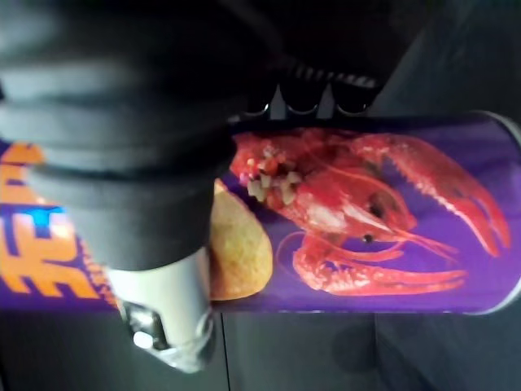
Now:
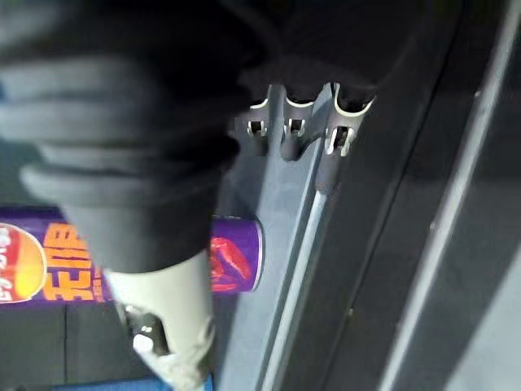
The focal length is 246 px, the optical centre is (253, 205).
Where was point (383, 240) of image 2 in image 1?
out of view
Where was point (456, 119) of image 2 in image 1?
out of view
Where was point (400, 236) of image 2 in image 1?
out of view
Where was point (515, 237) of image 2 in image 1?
out of view
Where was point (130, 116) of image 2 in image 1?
on the gripper
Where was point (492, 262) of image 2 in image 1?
out of view
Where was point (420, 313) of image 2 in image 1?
out of view
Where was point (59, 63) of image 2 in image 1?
on the gripper
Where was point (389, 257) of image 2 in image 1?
out of view
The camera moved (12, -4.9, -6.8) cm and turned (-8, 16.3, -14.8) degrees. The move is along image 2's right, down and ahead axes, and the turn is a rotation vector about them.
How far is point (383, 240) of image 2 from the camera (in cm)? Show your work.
In image 1: out of view, so can't triangulate
Estimated depth ≈ 49.8 cm
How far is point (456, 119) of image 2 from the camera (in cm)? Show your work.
In image 1: out of view, so can't triangulate
Estimated depth ≈ 39.7 cm
